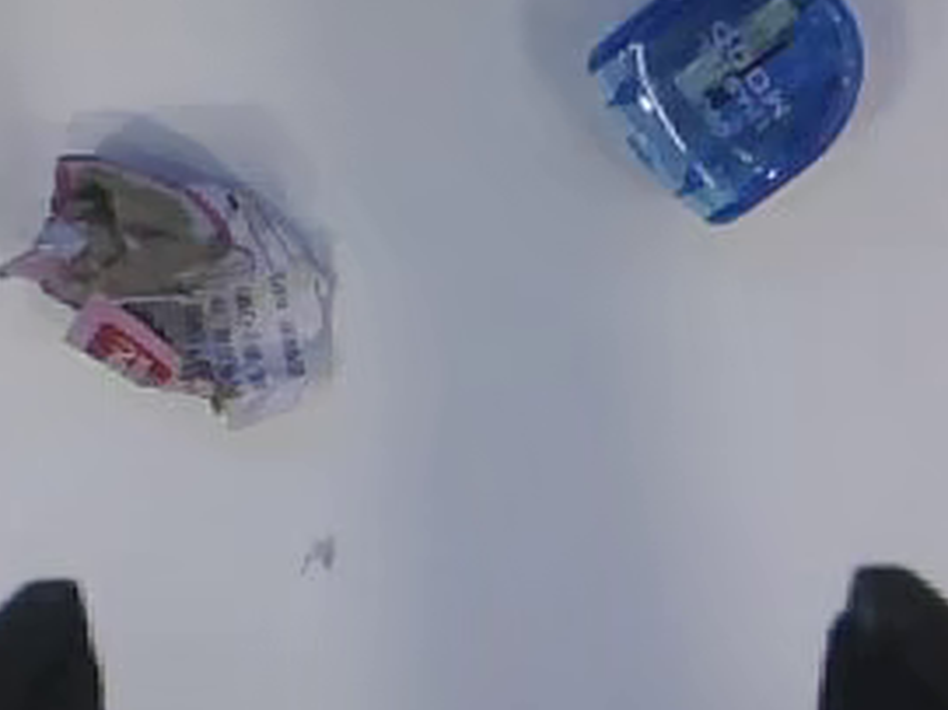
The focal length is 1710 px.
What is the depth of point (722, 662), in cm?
30.6
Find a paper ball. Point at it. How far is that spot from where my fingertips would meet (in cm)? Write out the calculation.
Where the fingertips would meet: at (448, 622), depth ≈ 12.1 cm
Paper ball: at (173, 281), depth ≈ 29.0 cm
Forward = object depth − fingertip depth = 29.0 − 12.1 = 16.9 cm
Right of the fingertips ≈ -4.8 cm
Down from the fingertips ≈ -2.2 cm
Distance = √(forward² + right² + down²) = √(16.9² + (-4.8)² + (-2.2)²) = 17.7 cm
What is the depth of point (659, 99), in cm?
27.4
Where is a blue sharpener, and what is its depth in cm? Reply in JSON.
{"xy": [736, 78], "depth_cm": 27.0}
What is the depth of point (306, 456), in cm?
31.3
